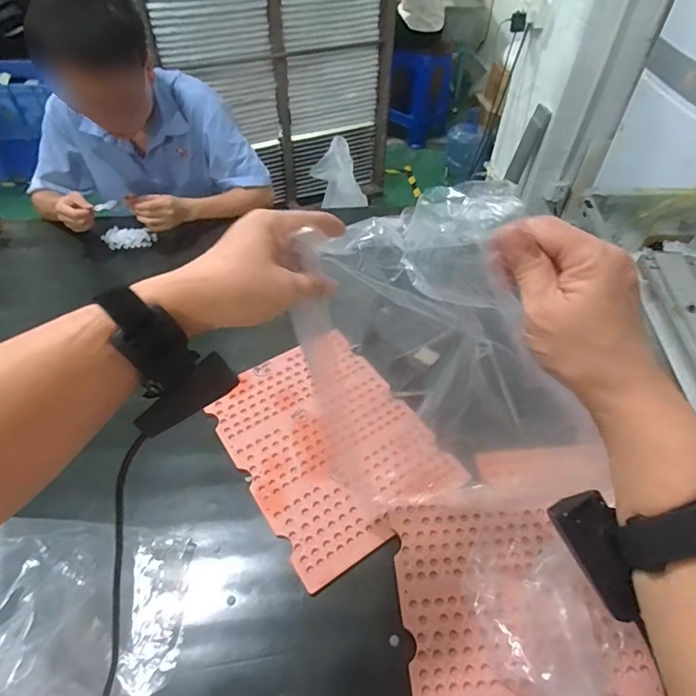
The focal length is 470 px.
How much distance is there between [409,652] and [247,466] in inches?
12.95

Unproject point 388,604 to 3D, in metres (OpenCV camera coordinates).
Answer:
(0.051, 0.324, 0.592)

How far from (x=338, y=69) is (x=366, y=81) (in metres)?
0.137

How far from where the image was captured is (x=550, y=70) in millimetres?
1726

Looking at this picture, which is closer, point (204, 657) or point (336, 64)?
point (204, 657)

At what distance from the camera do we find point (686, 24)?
1290mm

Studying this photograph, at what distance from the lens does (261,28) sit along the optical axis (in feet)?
5.648

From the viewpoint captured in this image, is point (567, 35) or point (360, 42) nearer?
point (567, 35)

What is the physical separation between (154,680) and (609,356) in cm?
59.7

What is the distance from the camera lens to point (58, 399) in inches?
9.72

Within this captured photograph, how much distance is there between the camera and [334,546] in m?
0.640

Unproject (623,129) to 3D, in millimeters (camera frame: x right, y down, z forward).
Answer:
(854, -677, 1457)

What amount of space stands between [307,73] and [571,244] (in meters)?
1.950

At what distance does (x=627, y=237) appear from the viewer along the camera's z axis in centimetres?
111.3

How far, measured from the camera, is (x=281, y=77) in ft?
6.109

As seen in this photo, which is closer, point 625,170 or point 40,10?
point 40,10

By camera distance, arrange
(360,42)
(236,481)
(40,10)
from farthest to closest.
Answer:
(360,42) → (40,10) → (236,481)

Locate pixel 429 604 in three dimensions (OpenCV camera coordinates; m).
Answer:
(0.101, 0.321, 0.588)

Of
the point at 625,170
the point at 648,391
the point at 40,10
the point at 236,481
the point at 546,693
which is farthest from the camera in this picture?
the point at 625,170

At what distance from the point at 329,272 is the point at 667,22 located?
1546 mm

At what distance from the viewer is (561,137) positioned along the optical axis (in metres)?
1.773

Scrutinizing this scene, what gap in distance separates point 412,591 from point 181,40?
1874 mm

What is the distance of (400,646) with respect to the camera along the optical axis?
1.846 feet
